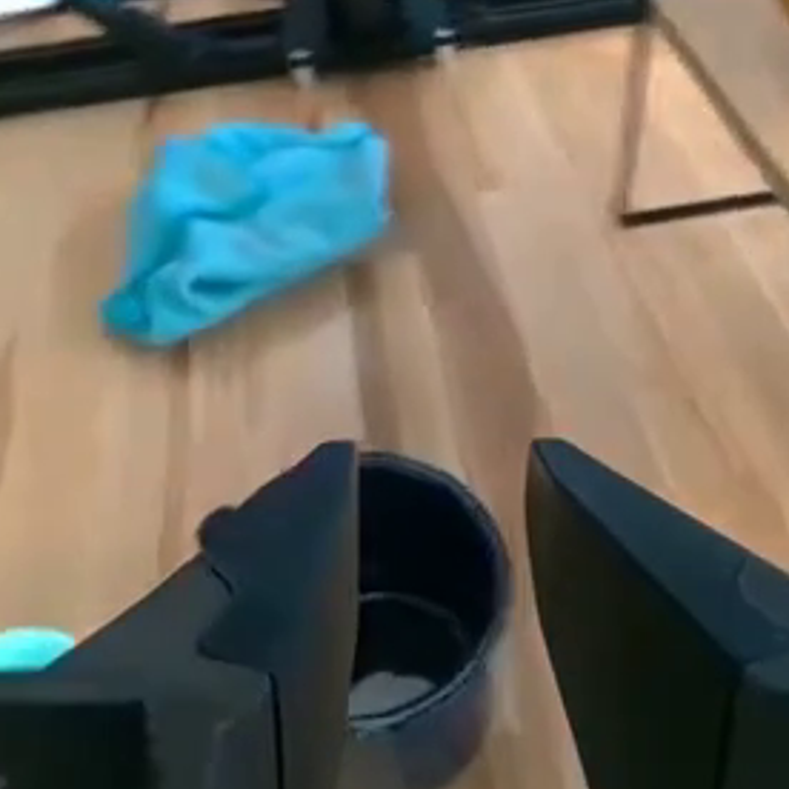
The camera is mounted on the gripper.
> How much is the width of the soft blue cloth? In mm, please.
177
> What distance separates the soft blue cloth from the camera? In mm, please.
532
